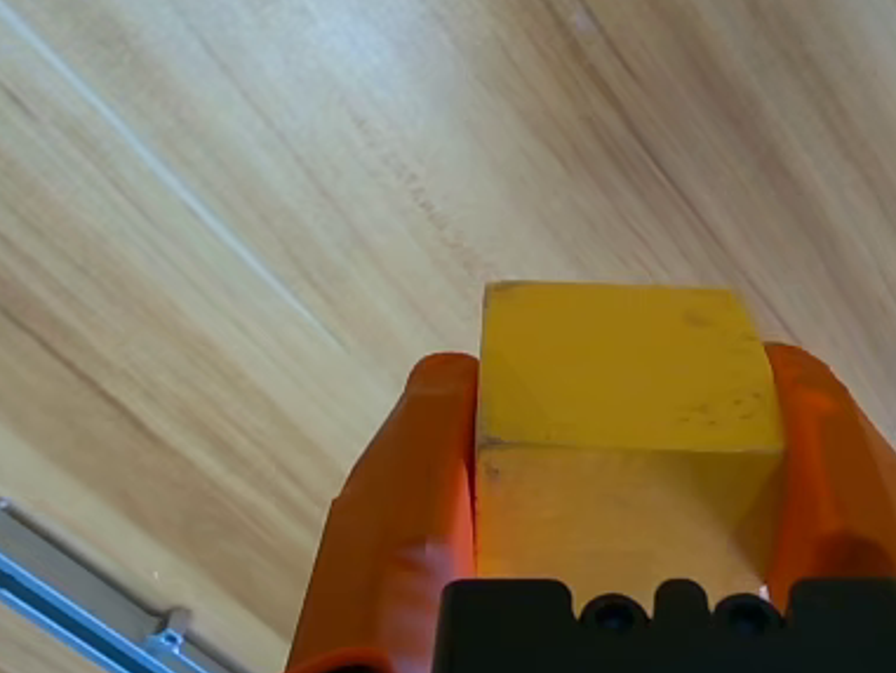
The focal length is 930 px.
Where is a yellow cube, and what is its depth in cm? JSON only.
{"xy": [631, 438], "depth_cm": 12.6}
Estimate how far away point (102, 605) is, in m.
0.276
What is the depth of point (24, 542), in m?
0.265
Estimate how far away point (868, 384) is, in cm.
26.5
